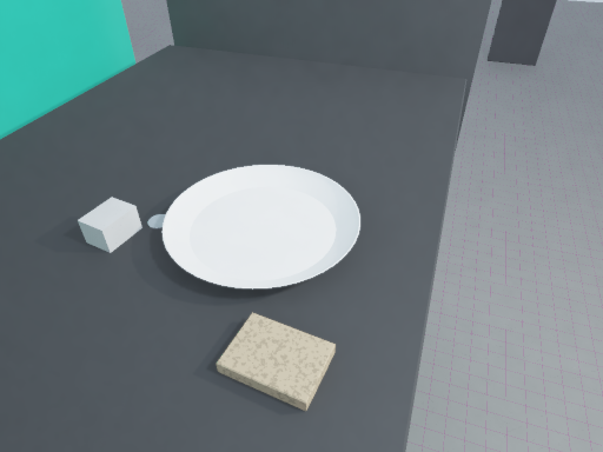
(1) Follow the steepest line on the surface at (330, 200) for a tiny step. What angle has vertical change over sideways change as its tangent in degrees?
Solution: 30 deg.
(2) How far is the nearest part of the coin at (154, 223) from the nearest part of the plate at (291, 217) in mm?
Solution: 15 mm.
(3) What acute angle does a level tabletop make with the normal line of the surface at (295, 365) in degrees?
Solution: 90 deg.
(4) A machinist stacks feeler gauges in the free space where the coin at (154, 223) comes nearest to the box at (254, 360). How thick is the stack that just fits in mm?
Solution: 154 mm.
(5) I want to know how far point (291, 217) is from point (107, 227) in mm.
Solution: 173 mm.
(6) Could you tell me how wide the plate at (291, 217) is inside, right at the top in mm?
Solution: 186 mm.
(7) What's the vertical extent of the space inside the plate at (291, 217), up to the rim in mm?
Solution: 15 mm.
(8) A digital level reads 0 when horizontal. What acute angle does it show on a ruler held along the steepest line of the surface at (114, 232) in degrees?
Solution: 90 deg.
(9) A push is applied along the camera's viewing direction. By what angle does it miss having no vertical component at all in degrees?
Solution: 39 deg.
